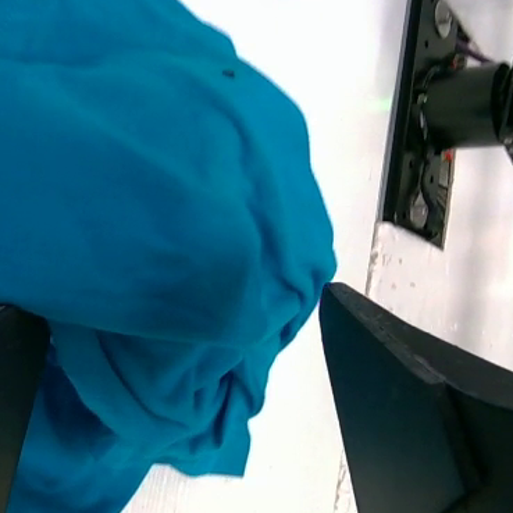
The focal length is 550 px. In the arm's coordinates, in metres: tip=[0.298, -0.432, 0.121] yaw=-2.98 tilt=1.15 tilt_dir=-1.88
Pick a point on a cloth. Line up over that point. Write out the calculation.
Cloth: at (6, 123)
Where the gripper would land: (185, 291)
Error right in the image ≈ -0.046 m
Error up in the image ≈ 0.041 m
Image right, in the arm's axes = (cos(yaw), sin(yaw)) = (cos(-2.98), sin(-2.98)) = (-0.987, -0.161)
Image up, in the arm's axes = (-sin(yaw), cos(yaw)) = (0.161, -0.987)
Move = error right × image right + error up × image up = -0.046 × (-0.987, -0.161) + 0.041 × (0.161, -0.987) = (0.052, -0.033) m
Target = tip + move = (0.298, -0.432) + (0.052, -0.033) = (0.350, -0.465) m
Distance to move = √(0.052² + (-0.033)²) = 0.062 m
Already lined up (within 0.02 m)? 0.062 ≥ 0.02, so no
